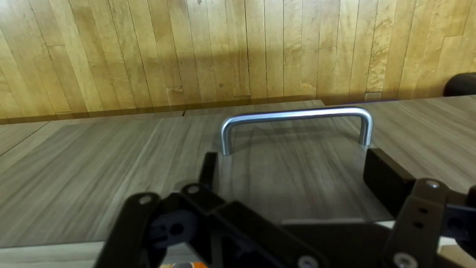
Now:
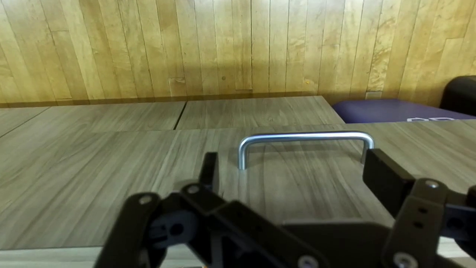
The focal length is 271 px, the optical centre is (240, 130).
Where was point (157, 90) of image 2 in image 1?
[155, 100]
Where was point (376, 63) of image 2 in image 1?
[374, 64]
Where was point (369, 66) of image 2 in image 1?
[367, 68]
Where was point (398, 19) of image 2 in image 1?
[394, 20]
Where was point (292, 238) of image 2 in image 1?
on the gripper
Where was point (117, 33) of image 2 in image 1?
[112, 45]
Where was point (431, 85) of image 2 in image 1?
[431, 83]
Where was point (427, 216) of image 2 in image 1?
on the gripper
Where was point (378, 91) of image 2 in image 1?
[377, 92]
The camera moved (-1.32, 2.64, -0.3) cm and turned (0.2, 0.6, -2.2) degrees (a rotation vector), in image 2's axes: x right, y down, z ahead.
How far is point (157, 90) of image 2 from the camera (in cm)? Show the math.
Same point in image 1: (155, 100)
Lens distortion: small
With the camera's turn undone = (155, 100) rotated by (-0.2, -0.6, 2.2) degrees = (153, 98)
Disparity in y = 98 - 90 = 8 px, too small to triangulate
Depth by eye: about 94.7 cm
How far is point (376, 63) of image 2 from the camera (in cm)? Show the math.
Same point in image 1: (374, 64)
Lens distortion: small
With the camera's turn undone = (374, 64) rotated by (-0.2, -0.6, 2.2) degrees = (373, 70)
Disparity in y = 70 - 63 = 7 px, too small to triangulate
Depth by eye: about 92.4 cm
